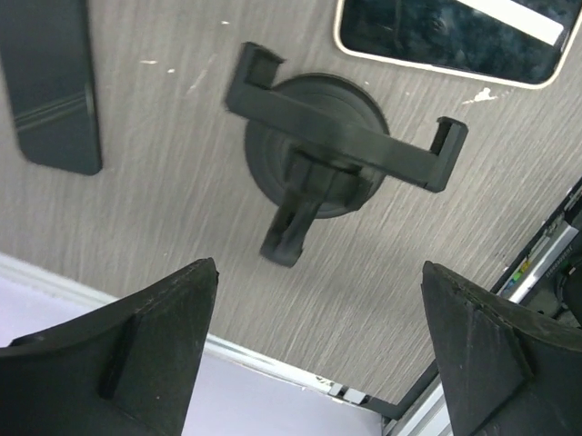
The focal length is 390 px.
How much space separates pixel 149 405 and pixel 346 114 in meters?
0.230

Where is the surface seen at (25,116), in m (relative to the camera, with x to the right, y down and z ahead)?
(-0.213, -0.082, 0.335)

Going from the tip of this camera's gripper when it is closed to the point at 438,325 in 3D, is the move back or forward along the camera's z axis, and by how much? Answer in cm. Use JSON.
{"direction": "back", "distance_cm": 2.8}

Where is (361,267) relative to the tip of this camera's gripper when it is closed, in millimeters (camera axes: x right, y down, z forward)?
(55, 26, 203)

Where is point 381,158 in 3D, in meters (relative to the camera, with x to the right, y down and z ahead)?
(0.028, -0.018, 0.118)

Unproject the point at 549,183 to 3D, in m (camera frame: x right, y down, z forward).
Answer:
(0.200, -0.027, 0.286)

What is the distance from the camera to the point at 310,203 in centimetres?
13.6

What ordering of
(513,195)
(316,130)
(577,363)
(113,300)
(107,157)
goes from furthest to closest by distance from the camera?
1. (113,300)
2. (107,157)
3. (513,195)
4. (316,130)
5. (577,363)

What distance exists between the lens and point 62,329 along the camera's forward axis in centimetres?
8.5

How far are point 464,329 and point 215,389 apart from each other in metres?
0.399

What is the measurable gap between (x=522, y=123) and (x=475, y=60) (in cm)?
6.3

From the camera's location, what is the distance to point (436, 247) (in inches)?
12.97

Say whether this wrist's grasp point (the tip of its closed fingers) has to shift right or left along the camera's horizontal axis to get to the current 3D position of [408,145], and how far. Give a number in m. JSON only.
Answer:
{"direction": "right", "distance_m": 0.025}

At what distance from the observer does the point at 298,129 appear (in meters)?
0.122

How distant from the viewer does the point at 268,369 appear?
445 millimetres

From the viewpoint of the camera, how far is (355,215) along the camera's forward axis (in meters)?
0.329

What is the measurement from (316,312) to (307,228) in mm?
255

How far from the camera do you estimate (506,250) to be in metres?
0.319

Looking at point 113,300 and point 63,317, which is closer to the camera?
point 113,300

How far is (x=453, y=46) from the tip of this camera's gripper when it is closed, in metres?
0.191

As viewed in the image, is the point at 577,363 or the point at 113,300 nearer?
the point at 577,363

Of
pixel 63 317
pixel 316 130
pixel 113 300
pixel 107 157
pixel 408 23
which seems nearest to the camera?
pixel 316 130

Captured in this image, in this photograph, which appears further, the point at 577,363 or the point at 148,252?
the point at 148,252

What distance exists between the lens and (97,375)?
74 mm

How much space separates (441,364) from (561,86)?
0.783 ft

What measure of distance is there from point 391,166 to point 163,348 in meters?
0.081

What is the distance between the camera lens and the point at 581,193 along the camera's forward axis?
0.952 ft
